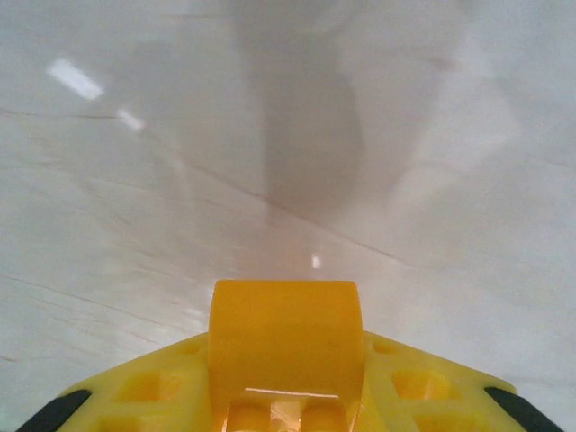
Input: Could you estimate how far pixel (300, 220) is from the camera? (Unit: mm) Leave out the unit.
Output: 96
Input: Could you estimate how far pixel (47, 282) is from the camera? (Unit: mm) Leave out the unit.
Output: 102
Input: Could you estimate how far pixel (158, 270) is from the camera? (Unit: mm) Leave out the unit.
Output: 102
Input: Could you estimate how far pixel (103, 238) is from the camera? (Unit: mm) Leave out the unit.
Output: 94
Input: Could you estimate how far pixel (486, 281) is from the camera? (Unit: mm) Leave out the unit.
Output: 118
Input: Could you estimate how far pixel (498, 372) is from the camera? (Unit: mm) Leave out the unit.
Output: 158
